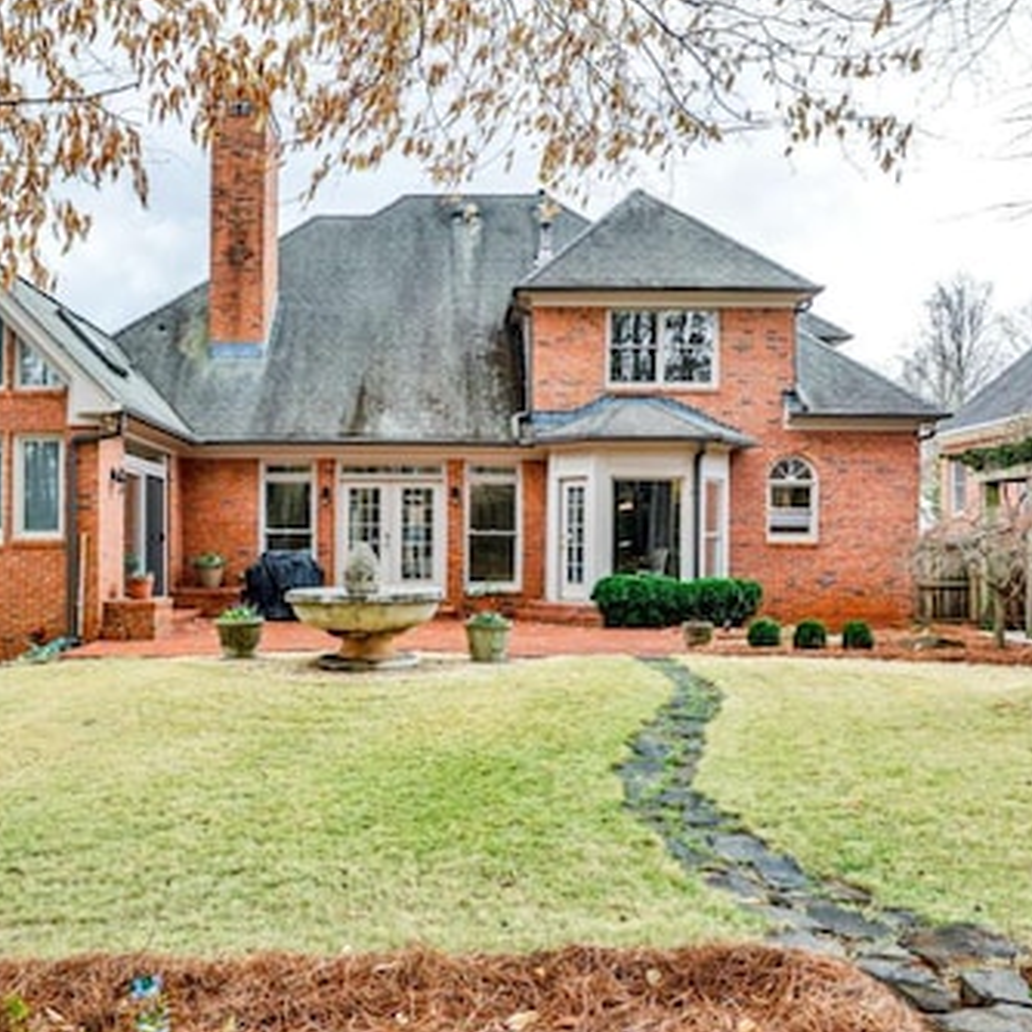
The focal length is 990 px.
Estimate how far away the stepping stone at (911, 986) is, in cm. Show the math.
Edge pixels: (871, 957), (947, 1012)
Physical size ≈ 32.5 cm
Size in the image = √((947 - 871)² + (1012 - 957)²) = 94 px
Depth = focal length · physical size / size in the image = 990 · 32.5 / 94 = 342.3 cm
